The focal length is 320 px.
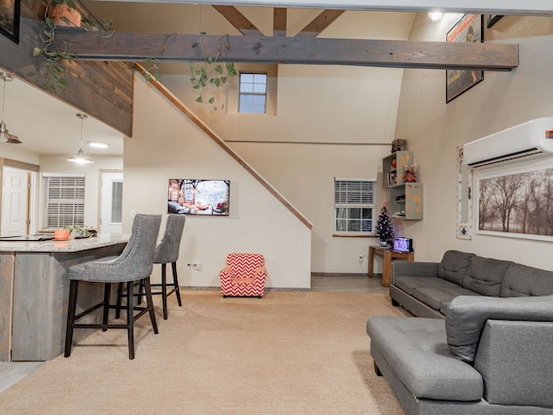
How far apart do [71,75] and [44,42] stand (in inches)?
16.7

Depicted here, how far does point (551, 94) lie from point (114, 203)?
6.95 metres

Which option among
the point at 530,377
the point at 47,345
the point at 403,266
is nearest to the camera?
the point at 530,377

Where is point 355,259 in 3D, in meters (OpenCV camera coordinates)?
(1.60, 1.06, 6.36)

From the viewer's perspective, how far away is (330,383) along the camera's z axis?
2.20m

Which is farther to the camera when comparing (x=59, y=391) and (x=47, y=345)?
(x=47, y=345)

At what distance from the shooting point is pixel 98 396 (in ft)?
6.64

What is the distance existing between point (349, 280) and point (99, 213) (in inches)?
202

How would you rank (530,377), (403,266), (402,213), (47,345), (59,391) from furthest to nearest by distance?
(402,213) → (403,266) → (47,345) → (59,391) → (530,377)

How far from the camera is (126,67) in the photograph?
4.69m

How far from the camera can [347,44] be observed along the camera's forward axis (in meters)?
2.99

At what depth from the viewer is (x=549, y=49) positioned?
272cm

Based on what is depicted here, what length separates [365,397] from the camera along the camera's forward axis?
6.64 feet

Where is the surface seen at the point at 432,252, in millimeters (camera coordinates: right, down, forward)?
(2334, 670, 4697)

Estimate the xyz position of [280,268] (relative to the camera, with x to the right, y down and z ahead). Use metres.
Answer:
(0.06, 0.96, 4.95)

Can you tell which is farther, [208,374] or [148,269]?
[148,269]

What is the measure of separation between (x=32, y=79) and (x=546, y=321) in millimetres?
4177

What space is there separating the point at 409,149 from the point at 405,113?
0.76 meters

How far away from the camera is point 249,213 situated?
4.99m

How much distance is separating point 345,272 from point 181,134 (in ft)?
13.2

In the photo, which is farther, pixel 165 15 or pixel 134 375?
pixel 165 15

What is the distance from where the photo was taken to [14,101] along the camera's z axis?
339 cm

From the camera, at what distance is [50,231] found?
19.6 ft
